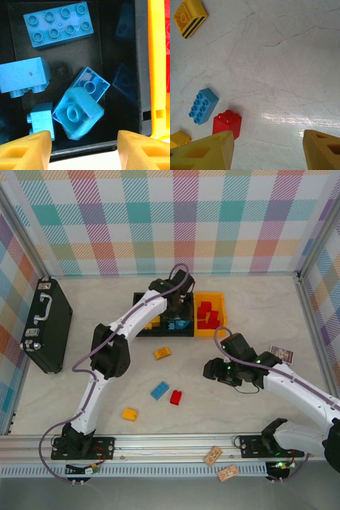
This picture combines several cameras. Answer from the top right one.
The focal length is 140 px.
Q: Could you tell me the side and height adjustment to line the gripper up with the striped yellow brick at (190, 13)? [cm] No need to be exact.
A: left 12, up 8
Q: How far is the blue brick at (204, 106) from where the fingertips are? [cm] No need to be exact. Number only.
A: 18
Q: Approach-axis distance from fingertips to the red brick at (227, 122), please. [cm] No need to be exact. Number only.
A: 9
Q: which way to nudge the arm for the red brick at (227, 122), left or right
A: left
Q: Quick check: fingertips to the striped yellow brick at (190, 13), along the approach axis, how far? [cm] No need to be exact. Number only.
A: 17
